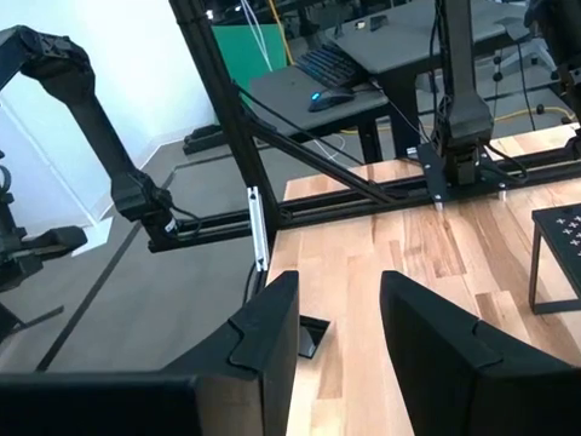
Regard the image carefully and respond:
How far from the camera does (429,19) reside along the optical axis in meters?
1.172

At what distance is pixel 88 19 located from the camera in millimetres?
3094

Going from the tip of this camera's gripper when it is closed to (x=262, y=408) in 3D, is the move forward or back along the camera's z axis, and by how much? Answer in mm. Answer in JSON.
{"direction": "back", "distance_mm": 48}

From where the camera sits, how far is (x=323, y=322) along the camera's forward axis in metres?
0.541

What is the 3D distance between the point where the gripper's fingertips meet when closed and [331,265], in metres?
0.547

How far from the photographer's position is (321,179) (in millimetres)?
879

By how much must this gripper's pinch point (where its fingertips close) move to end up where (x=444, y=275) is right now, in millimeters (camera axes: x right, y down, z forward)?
(209, 65, 451)

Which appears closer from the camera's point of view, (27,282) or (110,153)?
(110,153)

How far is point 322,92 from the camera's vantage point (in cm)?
109.4

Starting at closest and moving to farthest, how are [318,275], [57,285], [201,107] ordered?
[318,275] < [57,285] < [201,107]

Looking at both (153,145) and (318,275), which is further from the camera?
(153,145)

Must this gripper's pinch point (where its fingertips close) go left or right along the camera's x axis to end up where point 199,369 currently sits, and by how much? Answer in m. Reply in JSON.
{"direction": "left", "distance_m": 0.029}

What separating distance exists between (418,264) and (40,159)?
2.873m

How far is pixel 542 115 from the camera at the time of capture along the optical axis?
2.444 meters

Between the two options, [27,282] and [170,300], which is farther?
[27,282]

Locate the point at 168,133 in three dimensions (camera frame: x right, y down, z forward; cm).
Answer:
(-113.9, -79.1, 373.0)

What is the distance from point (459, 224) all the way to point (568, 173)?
210 mm

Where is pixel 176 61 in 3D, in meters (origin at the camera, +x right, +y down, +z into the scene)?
(-0.972, -1.337, 3.373)

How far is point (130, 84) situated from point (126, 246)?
64.20 inches

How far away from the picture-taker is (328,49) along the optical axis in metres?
1.391

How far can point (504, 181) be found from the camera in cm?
65.5

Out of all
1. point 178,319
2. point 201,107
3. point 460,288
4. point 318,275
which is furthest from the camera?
point 201,107

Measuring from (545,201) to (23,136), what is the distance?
2975mm

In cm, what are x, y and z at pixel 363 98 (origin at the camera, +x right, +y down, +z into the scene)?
(19.5, -31.6, 103.0)

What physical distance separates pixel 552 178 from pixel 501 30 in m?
0.485

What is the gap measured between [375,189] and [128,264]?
2.072 m

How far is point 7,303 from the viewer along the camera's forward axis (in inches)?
97.70
